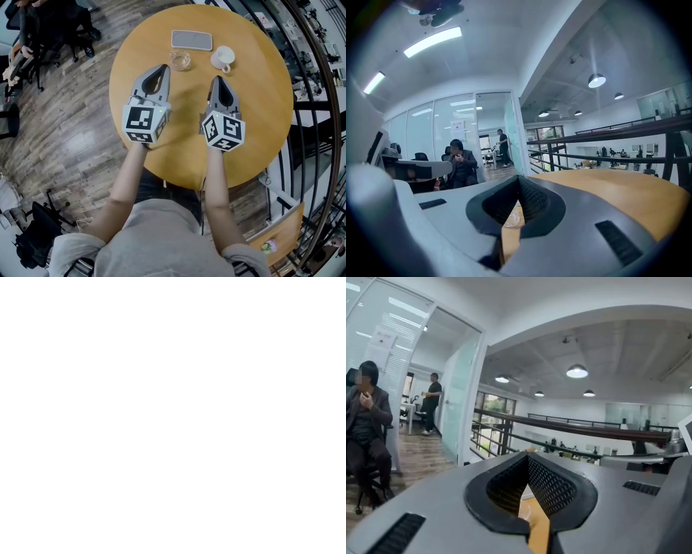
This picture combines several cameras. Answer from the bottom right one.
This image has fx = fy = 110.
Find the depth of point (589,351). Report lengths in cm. 283.9 centimetres
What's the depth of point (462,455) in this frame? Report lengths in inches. 63.8 inches
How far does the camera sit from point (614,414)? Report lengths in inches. 178.8 inches
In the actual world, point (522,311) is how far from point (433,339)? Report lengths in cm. 344.7 centimetres
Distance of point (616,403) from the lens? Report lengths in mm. 4471 millimetres
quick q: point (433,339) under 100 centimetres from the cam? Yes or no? no
